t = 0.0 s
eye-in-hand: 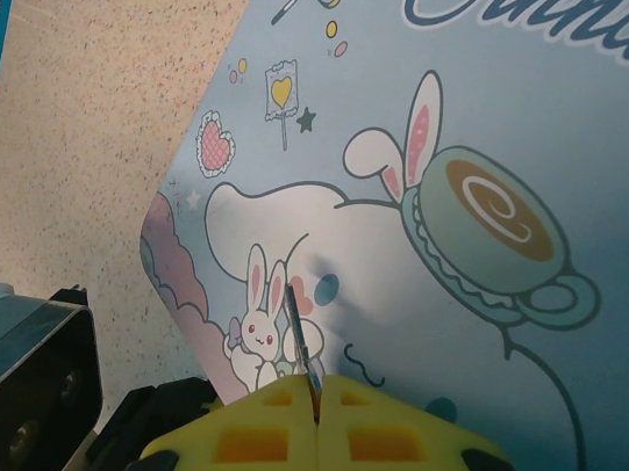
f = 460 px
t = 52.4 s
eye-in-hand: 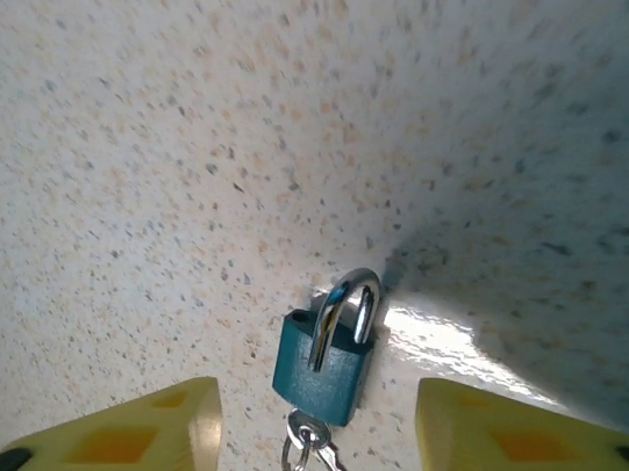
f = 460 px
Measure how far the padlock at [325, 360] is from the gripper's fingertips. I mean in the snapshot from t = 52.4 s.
0.7 in
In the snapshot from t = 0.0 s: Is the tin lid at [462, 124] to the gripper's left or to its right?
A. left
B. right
B.
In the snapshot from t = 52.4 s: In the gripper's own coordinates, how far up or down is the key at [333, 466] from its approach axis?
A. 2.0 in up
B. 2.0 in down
B.
